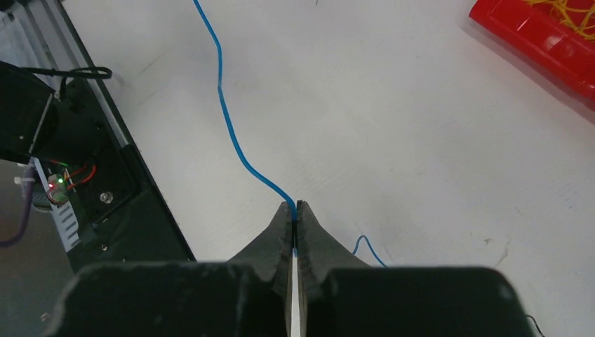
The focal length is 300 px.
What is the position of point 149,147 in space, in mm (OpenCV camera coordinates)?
(-175, -28, 354)

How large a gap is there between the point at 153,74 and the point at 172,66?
28 millimetres

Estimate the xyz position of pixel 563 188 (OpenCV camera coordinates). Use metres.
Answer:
(0.222, 0.014, 0.252)

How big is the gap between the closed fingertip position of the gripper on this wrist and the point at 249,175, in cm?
17.6

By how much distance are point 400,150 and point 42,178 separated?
1.404 feet

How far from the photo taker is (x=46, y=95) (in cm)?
29.2

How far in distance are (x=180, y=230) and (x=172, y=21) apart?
269 mm

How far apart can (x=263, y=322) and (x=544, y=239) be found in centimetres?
28.8

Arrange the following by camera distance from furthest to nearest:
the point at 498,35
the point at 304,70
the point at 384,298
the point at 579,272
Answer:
the point at 304,70
the point at 498,35
the point at 579,272
the point at 384,298

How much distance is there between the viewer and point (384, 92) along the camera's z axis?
0.305m

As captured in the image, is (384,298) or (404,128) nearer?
(384,298)

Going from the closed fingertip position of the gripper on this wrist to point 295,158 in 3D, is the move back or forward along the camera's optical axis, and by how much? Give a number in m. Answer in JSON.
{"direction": "forward", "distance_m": 0.161}

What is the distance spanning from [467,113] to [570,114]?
0.270 feet

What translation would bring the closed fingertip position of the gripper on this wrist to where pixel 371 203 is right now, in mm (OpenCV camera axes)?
(70, 13, 134)

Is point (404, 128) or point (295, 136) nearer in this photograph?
point (404, 128)

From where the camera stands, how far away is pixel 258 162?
0.318 metres

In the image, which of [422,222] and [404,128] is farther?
[404,128]

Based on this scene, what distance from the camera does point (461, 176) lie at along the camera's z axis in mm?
271

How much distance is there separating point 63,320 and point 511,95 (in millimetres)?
342

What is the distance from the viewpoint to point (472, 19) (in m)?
0.275

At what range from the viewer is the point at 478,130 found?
0.277 meters

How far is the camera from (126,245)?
33.1cm

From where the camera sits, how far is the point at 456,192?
0.269 m

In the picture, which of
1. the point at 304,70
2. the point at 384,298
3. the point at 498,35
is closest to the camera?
the point at 384,298

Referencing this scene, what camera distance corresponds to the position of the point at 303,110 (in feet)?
1.050

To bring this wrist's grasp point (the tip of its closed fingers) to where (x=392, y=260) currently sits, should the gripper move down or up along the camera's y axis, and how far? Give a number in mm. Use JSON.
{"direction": "down", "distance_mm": 62}

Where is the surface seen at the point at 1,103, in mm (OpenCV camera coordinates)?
(-260, -59, 264)
